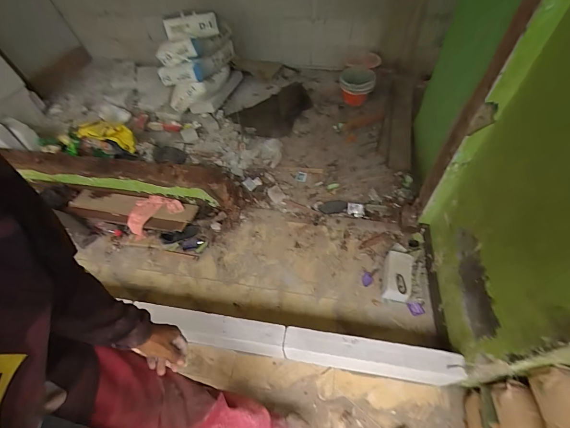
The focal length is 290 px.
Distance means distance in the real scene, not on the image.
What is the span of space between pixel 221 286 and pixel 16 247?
1.224 m

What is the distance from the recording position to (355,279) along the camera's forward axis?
55.57 inches

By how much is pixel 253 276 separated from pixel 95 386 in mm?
974

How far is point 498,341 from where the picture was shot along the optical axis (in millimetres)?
813

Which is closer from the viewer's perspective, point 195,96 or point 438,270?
point 438,270

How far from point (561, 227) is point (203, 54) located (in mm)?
2520

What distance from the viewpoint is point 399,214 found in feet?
5.265

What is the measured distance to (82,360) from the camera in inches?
18.23

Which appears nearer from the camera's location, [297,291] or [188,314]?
[188,314]

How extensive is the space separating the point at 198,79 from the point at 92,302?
2.158 meters

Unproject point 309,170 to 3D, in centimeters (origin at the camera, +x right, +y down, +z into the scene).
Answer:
(16.7, -29.4, 195.3)

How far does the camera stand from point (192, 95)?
2.273m

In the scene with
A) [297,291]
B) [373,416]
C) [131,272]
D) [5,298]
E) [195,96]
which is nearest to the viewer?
[5,298]

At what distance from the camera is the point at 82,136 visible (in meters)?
2.128

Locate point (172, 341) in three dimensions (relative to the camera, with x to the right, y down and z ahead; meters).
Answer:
(-0.224, 0.254, 0.573)

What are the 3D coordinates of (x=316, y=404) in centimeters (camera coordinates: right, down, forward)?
(11.9, 72.2, 109.5)

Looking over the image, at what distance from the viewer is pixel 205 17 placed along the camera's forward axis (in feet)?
6.698

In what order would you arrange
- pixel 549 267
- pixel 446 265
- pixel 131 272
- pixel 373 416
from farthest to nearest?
pixel 131 272
pixel 446 265
pixel 373 416
pixel 549 267

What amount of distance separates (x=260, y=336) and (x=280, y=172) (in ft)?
3.769

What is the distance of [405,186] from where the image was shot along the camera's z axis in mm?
1791

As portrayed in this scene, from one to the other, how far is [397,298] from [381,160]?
3.288 feet

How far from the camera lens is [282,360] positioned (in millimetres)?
1178

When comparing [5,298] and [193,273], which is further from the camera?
[193,273]
